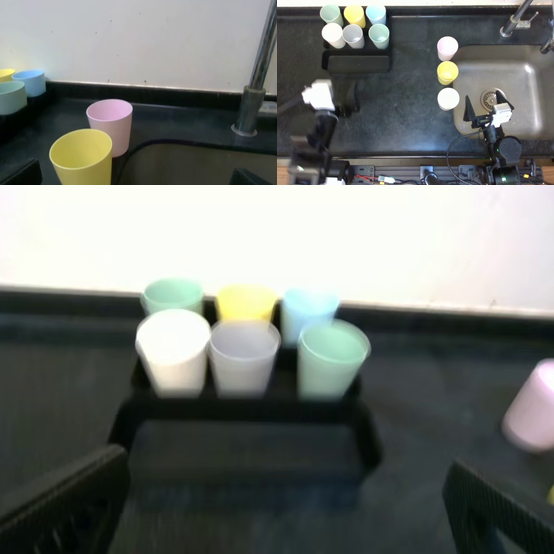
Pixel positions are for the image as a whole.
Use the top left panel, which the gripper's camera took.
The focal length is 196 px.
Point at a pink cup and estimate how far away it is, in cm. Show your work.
Location: (110, 124)
Edge pixels: (90, 125), (130, 129)
Size in the image = √((130 − 90)² + (129 − 125)²) = 40 px
Actual size ≈ 6.6 cm
Distance from the camera = focal length × actual size ÷ size in the image = 196 × 6.6 ÷ 40 = 32.3 cm
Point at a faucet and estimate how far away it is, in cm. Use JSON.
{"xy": [261, 66], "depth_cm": 33.1}
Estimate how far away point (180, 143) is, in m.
0.37
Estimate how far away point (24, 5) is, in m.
0.50
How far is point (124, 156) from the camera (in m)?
0.34
